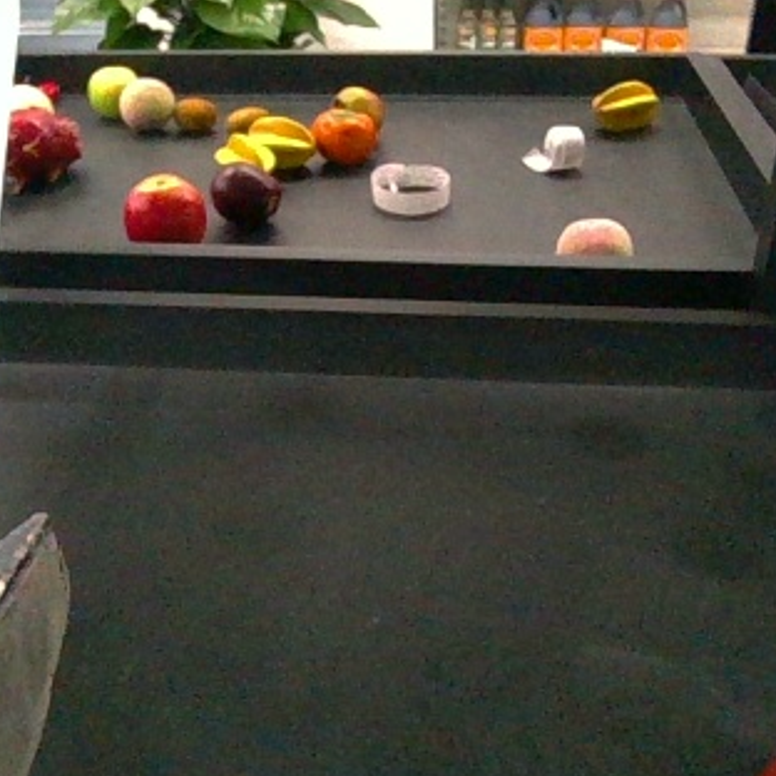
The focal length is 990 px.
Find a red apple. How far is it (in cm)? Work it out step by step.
Position in the image: (162, 207)
Edge pixels: (125, 208), (205, 208)
Span in the image = 205 - 125 = 80 px
Actual span: about 8.8 cm
Depth = focal length * actual span / span in the image = 990 * 8.8 / 80 = 108.9 cm
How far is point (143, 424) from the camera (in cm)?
86.1
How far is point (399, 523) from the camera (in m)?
0.75
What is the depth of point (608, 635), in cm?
65.0
